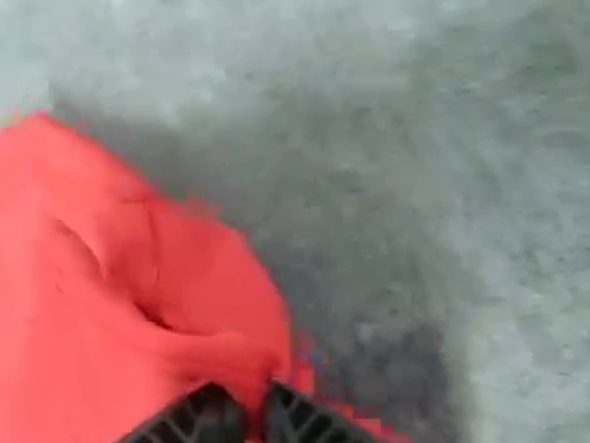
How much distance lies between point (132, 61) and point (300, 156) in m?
0.077

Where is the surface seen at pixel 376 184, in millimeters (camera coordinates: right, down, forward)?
(28, -13, 269)

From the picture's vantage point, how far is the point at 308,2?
284mm

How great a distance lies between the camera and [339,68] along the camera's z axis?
278 millimetres

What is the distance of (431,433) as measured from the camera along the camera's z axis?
255 mm

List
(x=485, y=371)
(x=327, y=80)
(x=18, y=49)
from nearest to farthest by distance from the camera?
(x=485, y=371)
(x=327, y=80)
(x=18, y=49)

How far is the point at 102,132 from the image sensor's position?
0.982 ft

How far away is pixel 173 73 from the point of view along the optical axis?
0.294 m

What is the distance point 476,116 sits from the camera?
0.263 metres

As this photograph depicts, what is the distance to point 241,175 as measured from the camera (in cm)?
28.3

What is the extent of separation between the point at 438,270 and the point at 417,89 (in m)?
0.063

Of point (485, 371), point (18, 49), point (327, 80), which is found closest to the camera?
point (485, 371)

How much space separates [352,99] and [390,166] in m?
0.028

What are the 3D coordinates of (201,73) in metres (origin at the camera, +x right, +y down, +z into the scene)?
(-0.034, -0.054, 0.291)

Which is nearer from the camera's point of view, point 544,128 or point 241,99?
point 544,128

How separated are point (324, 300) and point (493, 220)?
0.063 meters

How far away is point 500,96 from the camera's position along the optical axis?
26.2cm

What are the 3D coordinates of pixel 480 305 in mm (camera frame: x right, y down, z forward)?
(61, 28, 255)

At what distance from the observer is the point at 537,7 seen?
26.2cm

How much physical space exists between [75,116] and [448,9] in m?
0.144

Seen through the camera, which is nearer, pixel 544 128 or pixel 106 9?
pixel 544 128

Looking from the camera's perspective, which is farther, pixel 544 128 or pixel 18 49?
pixel 18 49

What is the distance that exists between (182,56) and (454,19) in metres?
0.099
